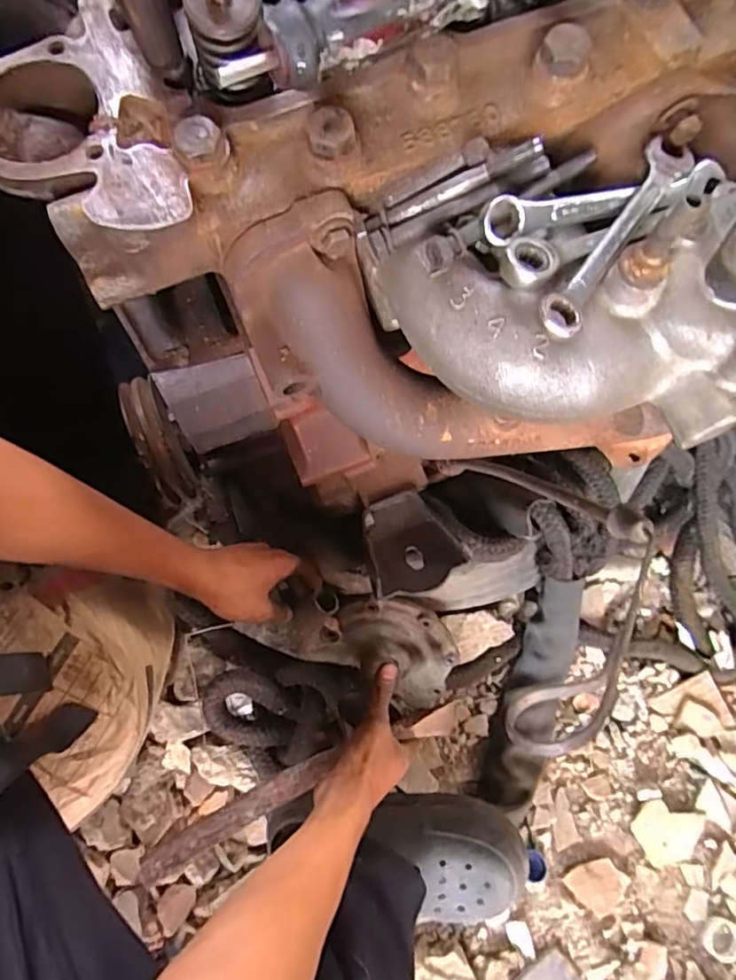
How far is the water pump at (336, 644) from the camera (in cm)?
64.6
